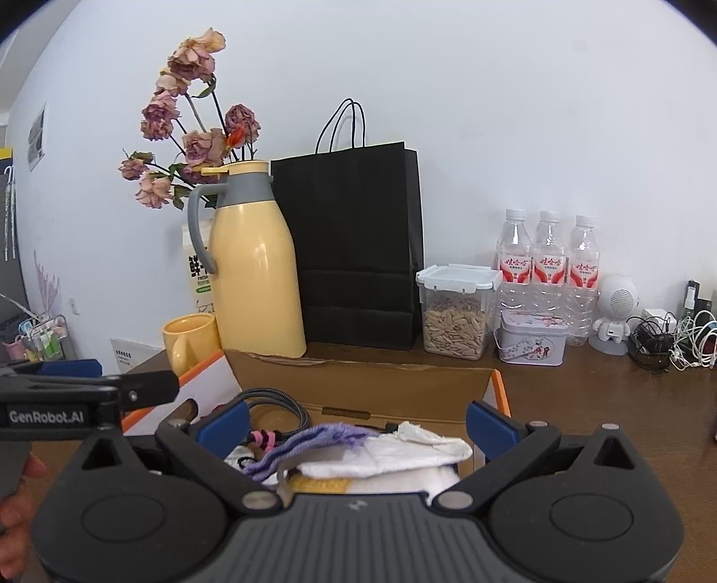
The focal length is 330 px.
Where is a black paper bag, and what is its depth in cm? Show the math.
Location: (349, 207)
Edge pixels: (343, 150), (357, 345)
Size in pixels = √((357 - 343)² + (345 - 150)²) = 196 px
Real size ≈ 32.7 cm
Depth = focal length × real size / size in pixels = 330 × 32.7 / 196 = 55.1 cm
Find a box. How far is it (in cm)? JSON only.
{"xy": [531, 339], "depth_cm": 44.9}
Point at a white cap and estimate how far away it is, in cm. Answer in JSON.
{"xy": [511, 213], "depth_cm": 49.5}
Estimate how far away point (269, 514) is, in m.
0.053
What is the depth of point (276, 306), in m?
0.478
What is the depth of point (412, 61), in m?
0.472
